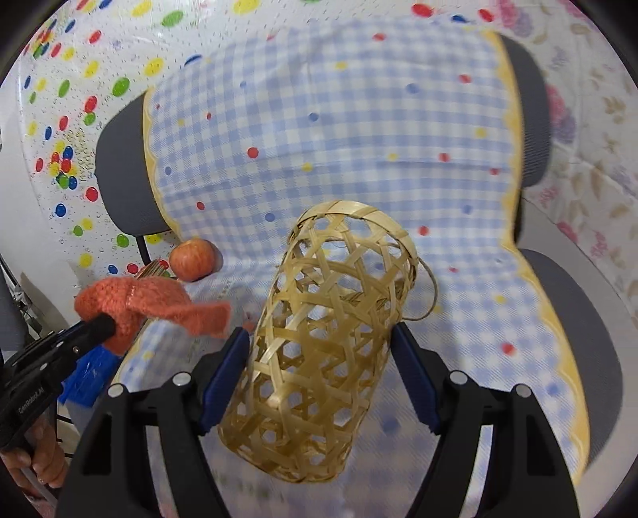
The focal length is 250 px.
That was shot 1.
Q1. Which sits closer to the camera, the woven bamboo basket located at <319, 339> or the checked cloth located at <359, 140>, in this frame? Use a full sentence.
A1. Of the woven bamboo basket located at <319, 339> and the checked cloth located at <359, 140>, the one in front from the camera's view is the woven bamboo basket.

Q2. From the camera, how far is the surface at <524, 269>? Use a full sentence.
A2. Seen from the camera, the surface at <524, 269> lies at a depth of 0.253 m.

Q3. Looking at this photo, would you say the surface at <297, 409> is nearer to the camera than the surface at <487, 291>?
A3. Yes

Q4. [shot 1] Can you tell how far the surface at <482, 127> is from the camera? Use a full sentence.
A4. The surface at <482, 127> has a depth from the camera of 0.232 m.

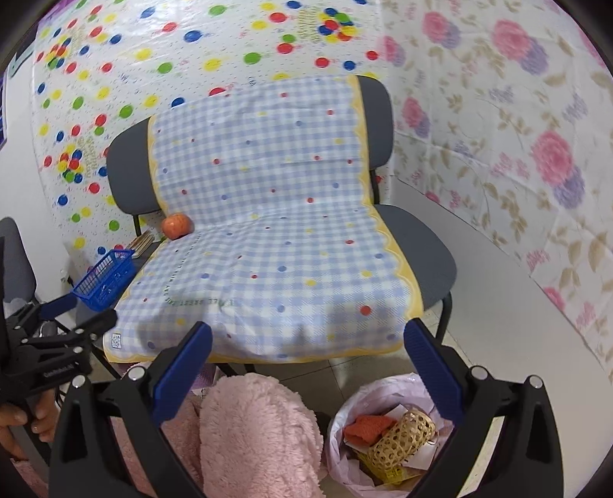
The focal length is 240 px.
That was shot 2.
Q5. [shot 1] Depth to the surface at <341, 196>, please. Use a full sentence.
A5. The z-distance from the camera to the surface at <341, 196> is 0.316 m.

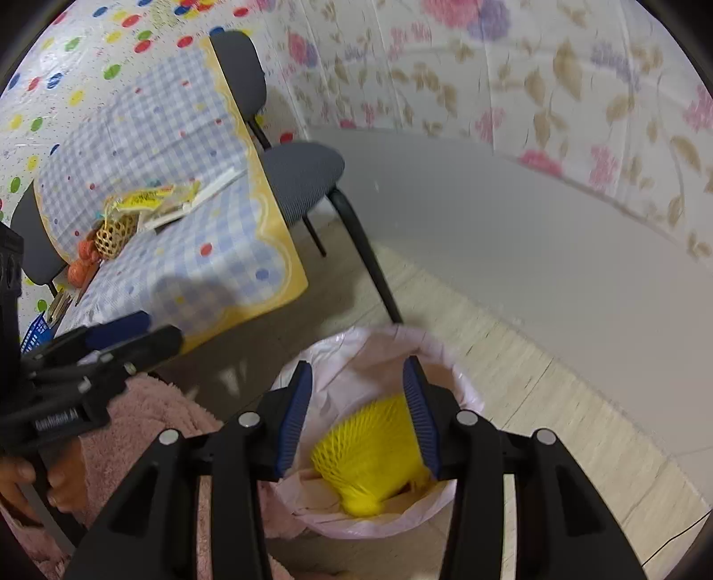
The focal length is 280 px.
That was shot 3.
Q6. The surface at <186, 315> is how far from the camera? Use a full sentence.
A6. The depth of the surface at <186, 315> is 0.267 m.

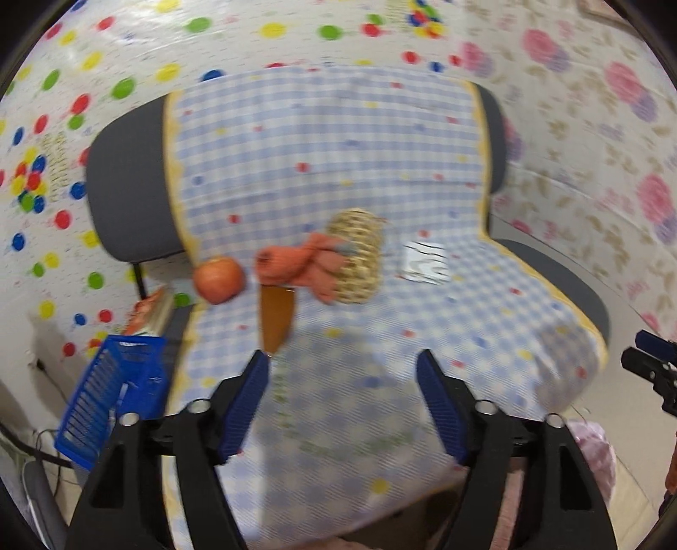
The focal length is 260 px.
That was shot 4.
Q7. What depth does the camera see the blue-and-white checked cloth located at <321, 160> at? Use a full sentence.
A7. The distance between the lens and the blue-and-white checked cloth located at <321, 160> is 0.358 m.

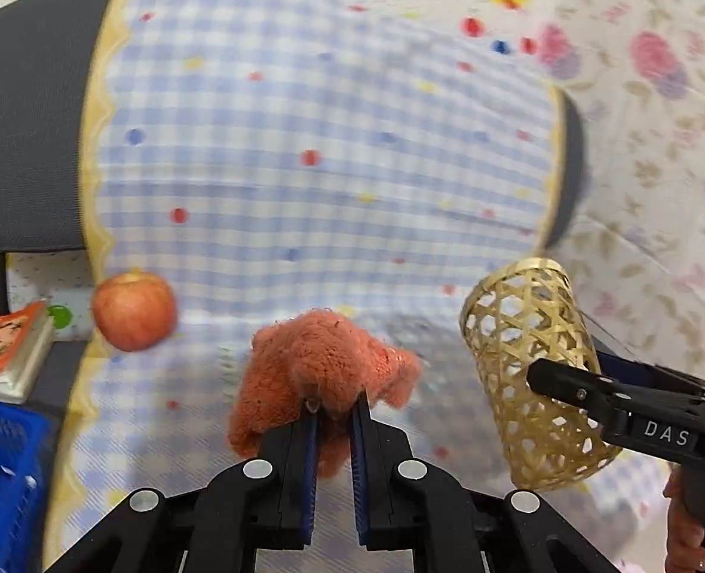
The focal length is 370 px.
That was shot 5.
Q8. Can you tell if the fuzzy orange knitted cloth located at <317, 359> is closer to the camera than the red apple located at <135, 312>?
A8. Yes

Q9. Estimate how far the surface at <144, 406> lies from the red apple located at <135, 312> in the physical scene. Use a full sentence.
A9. The straight-line distance between the red apple located at <135, 312> and the surface at <144, 406> is 0.081 m.

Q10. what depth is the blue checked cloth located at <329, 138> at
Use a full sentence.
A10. Looking through the camera, the blue checked cloth located at <329, 138> is about 0.323 m away.

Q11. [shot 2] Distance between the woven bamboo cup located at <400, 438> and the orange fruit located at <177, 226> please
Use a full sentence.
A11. The estimated distance from the orange fruit located at <177, 226> to the woven bamboo cup located at <400, 438> is 0.716 m.

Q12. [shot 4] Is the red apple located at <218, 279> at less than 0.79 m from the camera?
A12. Yes

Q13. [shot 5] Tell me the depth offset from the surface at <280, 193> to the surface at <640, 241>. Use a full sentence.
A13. Depth-wise, the surface at <640, 241> exceeds the surface at <280, 193> by 0.230 m.

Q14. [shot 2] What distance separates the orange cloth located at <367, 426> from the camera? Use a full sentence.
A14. The orange cloth located at <367, 426> sits 0.386 m from the camera.

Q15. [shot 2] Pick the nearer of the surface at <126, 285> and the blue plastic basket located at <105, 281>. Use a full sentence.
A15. Of the surface at <126, 285> and the blue plastic basket located at <105, 281>, the one in front from the camera's view is the blue plastic basket located at <105, 281>.

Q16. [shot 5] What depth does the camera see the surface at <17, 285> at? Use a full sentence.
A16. Seen from the camera, the surface at <17, 285> lies at a depth of 0.345 m.

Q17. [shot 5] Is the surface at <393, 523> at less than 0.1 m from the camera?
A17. Yes

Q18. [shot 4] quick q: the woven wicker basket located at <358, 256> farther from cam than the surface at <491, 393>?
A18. Yes

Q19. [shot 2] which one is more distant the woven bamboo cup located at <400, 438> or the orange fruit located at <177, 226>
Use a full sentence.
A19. When the woven bamboo cup located at <400, 438> and the orange fruit located at <177, 226> are compared by camera distance, the farther is the orange fruit.

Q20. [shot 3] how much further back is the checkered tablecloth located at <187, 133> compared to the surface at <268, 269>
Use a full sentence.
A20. From the camera, the checkered tablecloth located at <187, 133> is more distant than the surface at <268, 269> by 0.138 m.

